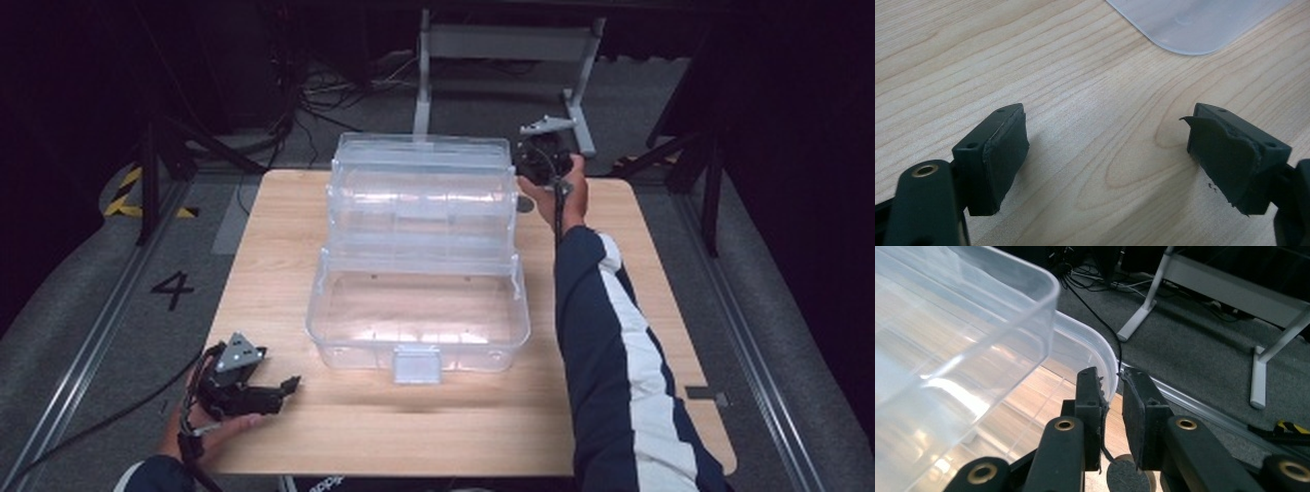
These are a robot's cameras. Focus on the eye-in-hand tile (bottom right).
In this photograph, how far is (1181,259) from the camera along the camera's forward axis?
1.276 meters

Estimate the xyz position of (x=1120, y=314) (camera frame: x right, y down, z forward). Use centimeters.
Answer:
(17.5, -34.8, 150.3)

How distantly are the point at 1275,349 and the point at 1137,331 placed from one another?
29.60 inches

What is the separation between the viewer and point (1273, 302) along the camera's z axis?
1.198 m

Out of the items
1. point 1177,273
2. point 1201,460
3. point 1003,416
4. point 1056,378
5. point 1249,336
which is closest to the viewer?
point 1201,460

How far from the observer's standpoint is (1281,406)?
1.218 m

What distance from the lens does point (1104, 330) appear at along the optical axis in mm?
1378

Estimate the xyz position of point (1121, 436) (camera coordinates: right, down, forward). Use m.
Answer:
(0.031, 0.073, 0.255)

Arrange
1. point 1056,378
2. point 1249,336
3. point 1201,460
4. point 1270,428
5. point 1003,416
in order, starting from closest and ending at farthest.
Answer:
point 1201,460
point 1003,416
point 1056,378
point 1270,428
point 1249,336

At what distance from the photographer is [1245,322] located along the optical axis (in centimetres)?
166.5

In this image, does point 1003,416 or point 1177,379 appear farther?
point 1177,379

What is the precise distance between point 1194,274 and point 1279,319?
1.640 feet

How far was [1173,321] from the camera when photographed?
1.536 metres

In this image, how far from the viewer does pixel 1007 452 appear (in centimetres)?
22.4

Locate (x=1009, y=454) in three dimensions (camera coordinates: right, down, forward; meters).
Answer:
(-0.079, 0.081, 0.223)

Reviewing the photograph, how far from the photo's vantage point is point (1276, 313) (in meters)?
1.222

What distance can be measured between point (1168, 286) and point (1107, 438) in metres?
1.732

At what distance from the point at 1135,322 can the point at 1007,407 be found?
1.258m

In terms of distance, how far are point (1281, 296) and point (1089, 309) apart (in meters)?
1.002

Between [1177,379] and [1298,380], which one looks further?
[1298,380]

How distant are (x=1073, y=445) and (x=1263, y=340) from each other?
6.244 ft

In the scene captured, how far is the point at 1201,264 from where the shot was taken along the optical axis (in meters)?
1.252

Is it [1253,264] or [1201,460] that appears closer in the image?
[1201,460]
